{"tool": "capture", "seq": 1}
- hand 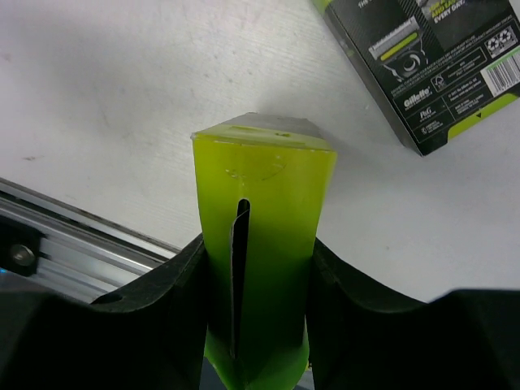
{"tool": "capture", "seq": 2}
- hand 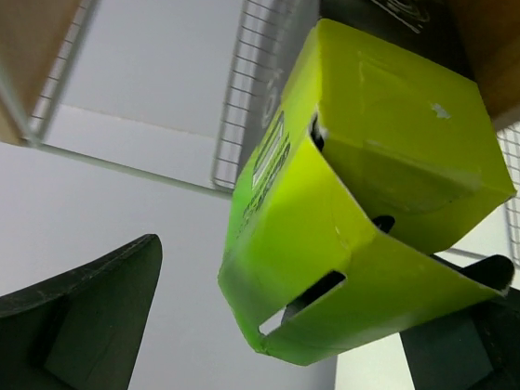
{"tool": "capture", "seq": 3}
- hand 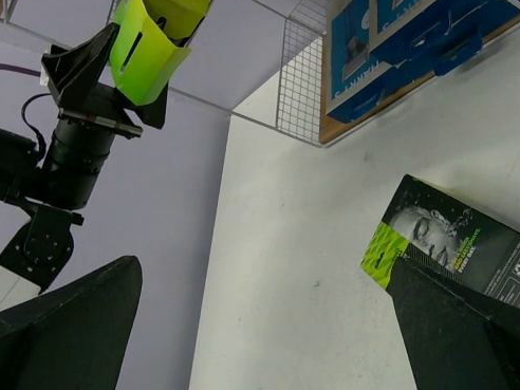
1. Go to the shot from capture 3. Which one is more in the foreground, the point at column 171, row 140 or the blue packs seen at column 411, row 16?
The blue packs seen at column 411, row 16.
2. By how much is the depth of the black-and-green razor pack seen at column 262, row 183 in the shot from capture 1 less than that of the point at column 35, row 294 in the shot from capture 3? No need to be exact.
33 centimeters.
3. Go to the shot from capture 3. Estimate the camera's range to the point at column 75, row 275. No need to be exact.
~80 centimeters.
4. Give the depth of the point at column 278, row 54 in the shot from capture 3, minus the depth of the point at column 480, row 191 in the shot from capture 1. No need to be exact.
46 centimeters.
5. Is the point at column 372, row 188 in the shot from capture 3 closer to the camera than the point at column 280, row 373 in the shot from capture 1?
No.
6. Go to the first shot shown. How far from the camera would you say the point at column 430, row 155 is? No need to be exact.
~30 centimeters.
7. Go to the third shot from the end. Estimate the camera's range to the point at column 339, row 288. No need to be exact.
~8 centimeters.
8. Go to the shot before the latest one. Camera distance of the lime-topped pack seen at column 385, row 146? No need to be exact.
~8 centimeters.
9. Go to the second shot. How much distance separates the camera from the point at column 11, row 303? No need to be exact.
~8 centimeters.
